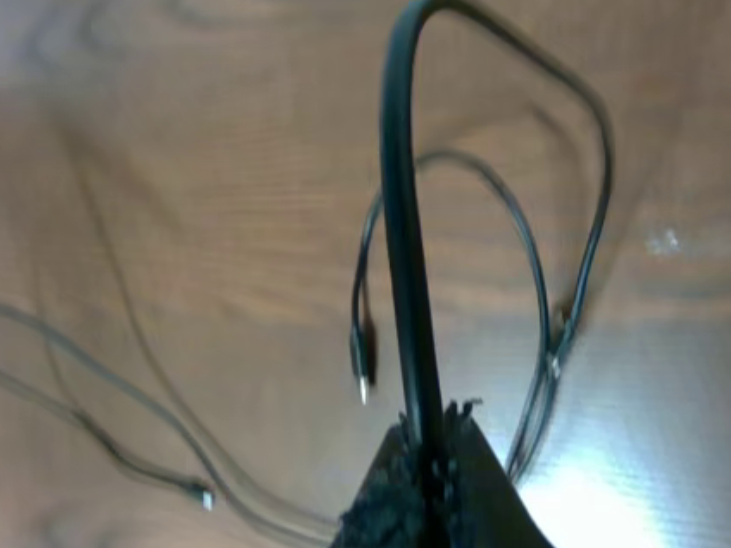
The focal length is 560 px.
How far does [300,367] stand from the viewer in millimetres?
402

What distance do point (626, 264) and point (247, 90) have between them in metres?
0.289

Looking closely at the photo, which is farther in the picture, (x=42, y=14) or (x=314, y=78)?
(x=42, y=14)

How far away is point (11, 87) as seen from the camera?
578mm

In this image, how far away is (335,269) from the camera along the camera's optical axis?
38.1 centimetres

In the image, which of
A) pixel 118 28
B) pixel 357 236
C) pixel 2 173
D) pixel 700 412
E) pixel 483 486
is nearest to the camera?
pixel 483 486

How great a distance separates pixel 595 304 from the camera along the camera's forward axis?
0.291 metres

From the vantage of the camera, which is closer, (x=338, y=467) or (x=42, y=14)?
(x=338, y=467)

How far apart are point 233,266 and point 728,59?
1.116 ft

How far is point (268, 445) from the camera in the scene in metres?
0.422

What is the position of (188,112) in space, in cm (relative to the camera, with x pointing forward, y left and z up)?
(44.8, 13.7, 12.6)

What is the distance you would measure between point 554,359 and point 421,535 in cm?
26.0

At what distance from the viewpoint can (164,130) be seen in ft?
1.521

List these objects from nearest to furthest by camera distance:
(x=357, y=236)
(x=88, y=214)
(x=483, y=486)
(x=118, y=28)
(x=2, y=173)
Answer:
1. (x=483, y=486)
2. (x=357, y=236)
3. (x=118, y=28)
4. (x=88, y=214)
5. (x=2, y=173)

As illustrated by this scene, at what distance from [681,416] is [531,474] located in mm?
90

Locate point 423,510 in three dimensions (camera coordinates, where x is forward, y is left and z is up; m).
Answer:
(0.070, -0.007, -0.030)

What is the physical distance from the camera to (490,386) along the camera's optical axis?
1.069 feet

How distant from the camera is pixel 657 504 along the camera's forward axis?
27.9cm

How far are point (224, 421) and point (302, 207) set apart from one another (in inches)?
7.07

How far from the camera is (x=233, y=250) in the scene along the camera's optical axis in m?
0.430

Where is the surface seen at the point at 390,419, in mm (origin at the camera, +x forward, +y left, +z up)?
(365, -17, -94)

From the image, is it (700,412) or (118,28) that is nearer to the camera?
(700,412)

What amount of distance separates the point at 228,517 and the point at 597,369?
311 millimetres
